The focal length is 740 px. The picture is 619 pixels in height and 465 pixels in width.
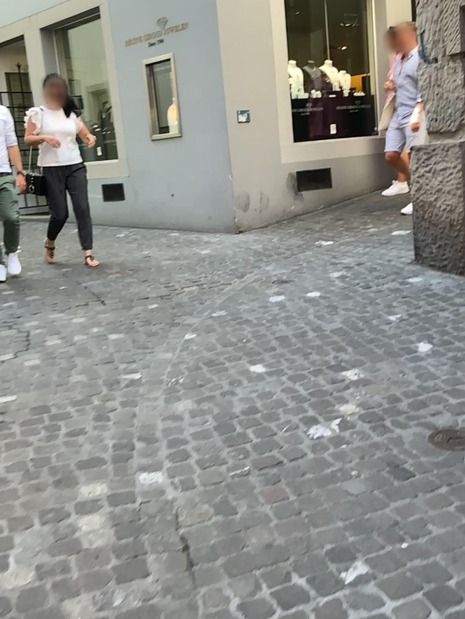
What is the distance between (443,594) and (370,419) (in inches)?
43.0

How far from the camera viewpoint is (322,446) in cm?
279

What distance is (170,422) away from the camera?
3.10 m

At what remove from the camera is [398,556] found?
2.10 m

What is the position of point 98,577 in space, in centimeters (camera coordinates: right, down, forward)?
(-38, 76, 213)

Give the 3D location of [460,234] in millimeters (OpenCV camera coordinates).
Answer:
(1478, -492, 4728)

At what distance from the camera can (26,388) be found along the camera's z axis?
3.60m

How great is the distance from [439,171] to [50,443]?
121 inches

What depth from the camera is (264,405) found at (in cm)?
320

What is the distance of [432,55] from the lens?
15.2ft

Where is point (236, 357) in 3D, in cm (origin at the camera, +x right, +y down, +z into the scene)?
(2, 25, 381)

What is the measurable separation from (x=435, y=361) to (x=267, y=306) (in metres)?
1.38

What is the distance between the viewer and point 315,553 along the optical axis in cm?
216

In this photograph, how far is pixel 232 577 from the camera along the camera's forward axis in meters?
2.08

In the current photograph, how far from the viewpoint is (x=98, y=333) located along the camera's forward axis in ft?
14.5
